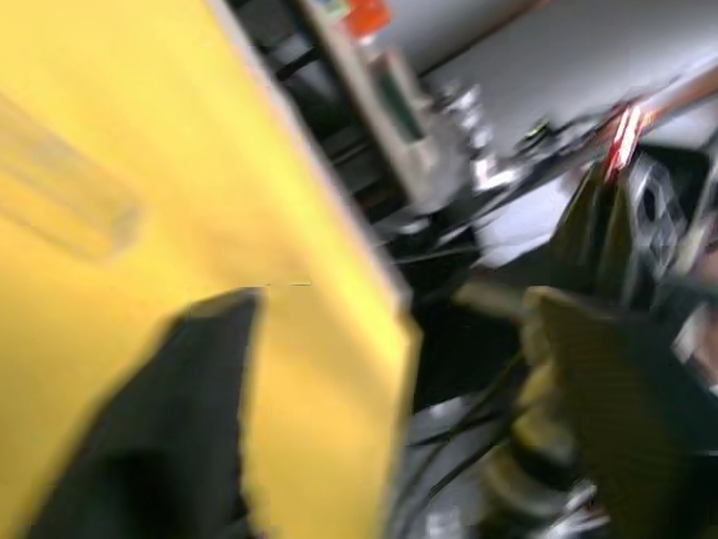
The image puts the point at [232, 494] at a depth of 78 mm.
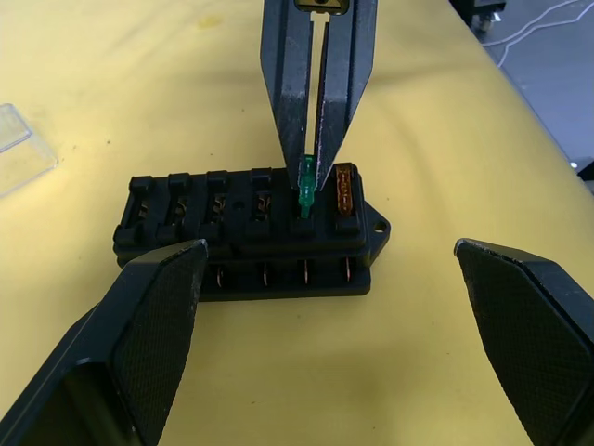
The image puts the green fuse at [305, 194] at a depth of 124 mm.
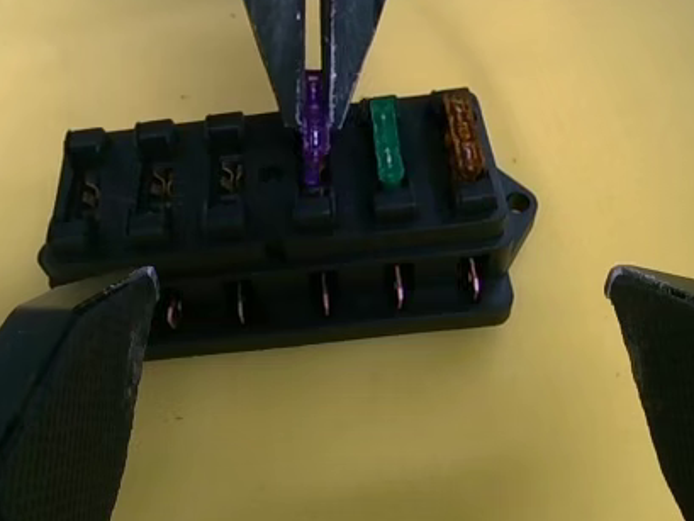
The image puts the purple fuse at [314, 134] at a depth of 133 mm.
